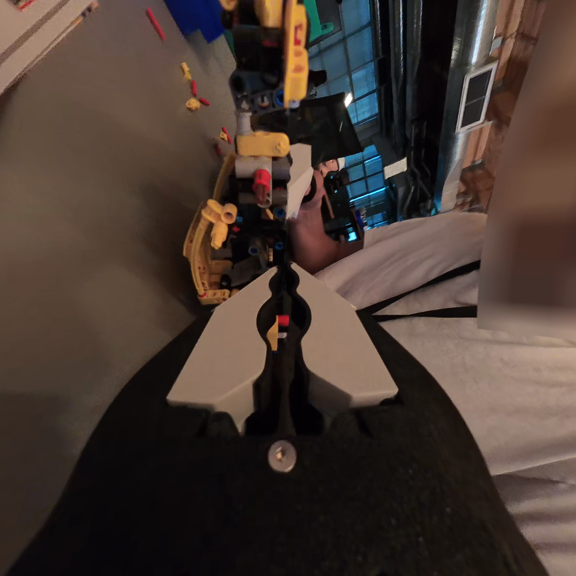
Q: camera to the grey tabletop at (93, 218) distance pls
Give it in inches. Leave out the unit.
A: 5.7
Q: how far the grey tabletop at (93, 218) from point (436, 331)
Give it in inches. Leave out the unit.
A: 15.9
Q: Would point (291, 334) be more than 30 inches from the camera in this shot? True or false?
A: False
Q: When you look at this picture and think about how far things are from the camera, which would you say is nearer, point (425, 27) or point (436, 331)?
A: point (436, 331)
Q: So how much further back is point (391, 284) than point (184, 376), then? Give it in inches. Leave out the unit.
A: 13.6
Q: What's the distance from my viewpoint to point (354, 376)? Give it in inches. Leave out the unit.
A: 2.8
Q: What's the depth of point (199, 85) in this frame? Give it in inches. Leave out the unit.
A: 13.4
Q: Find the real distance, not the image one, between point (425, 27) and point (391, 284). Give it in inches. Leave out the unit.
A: 224.6
